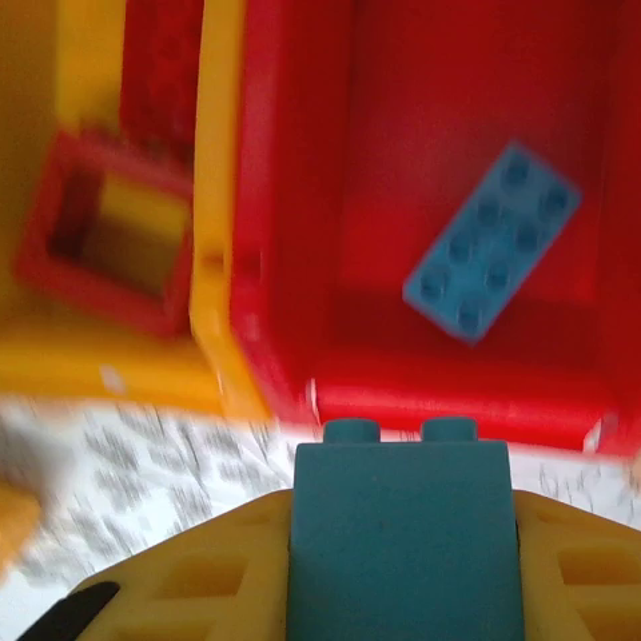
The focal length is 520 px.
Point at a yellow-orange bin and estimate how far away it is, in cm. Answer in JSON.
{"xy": [43, 60], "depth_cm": 20.0}
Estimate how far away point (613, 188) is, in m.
0.183
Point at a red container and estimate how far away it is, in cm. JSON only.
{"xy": [382, 103], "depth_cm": 19.8}
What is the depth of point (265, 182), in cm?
12.8
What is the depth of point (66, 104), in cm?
20.8
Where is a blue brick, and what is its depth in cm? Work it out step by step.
Pixel: (506, 226)
Edges: (435, 321), (549, 168)
Span in the image = sqrt((549 - 435)^2 + (321 - 168)^2) = 191 px
Physical span ≈ 6.5 cm
Depth = focal length * physical span / span in the image = 520 * 6.5 / 191 = 17.7 cm
